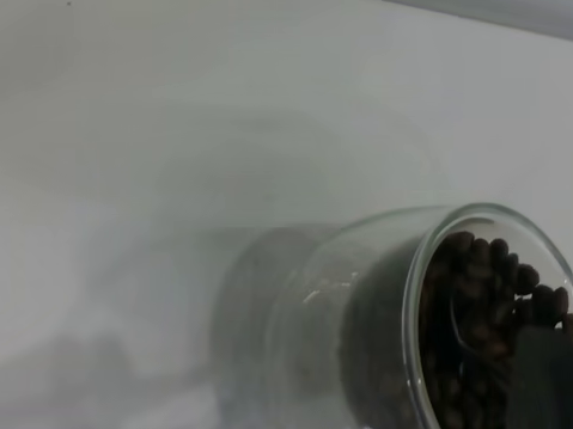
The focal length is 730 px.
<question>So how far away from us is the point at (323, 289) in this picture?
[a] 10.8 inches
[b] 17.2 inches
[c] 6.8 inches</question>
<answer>a</answer>
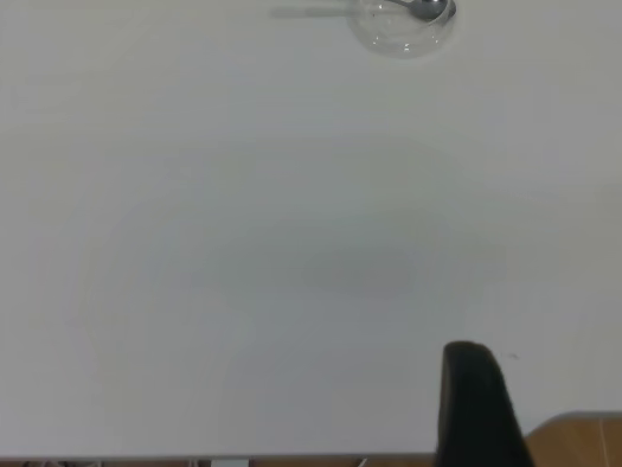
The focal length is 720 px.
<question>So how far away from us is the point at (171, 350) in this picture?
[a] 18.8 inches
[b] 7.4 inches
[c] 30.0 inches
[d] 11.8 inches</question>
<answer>a</answer>
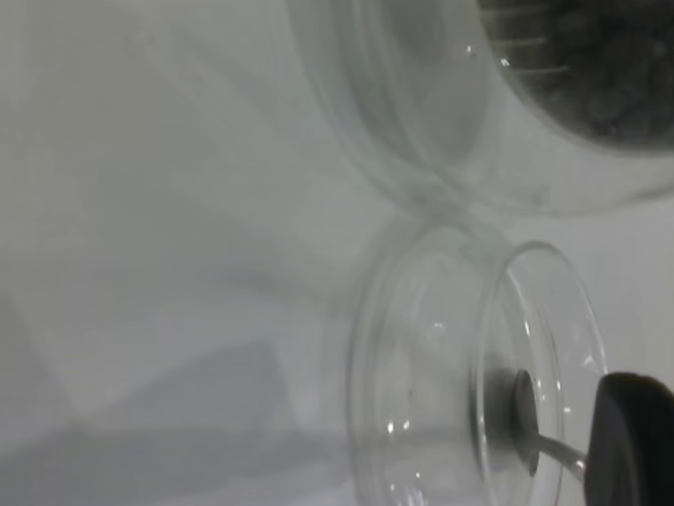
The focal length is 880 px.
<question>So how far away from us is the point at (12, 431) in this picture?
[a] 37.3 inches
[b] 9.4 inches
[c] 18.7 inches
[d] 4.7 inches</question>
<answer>d</answer>
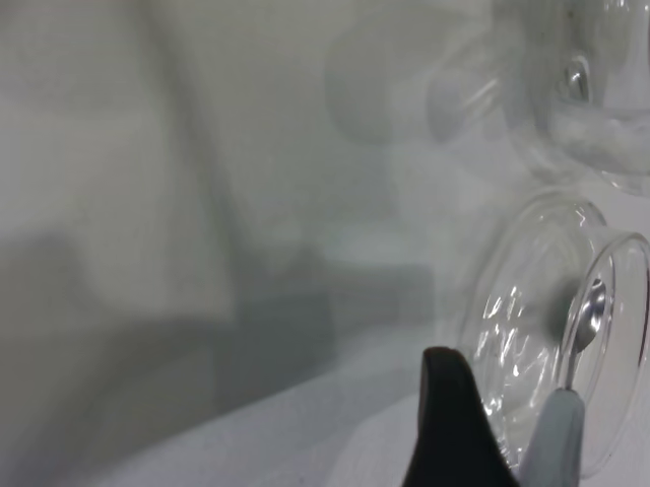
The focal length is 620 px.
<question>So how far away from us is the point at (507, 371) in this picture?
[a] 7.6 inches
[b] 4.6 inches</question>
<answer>a</answer>
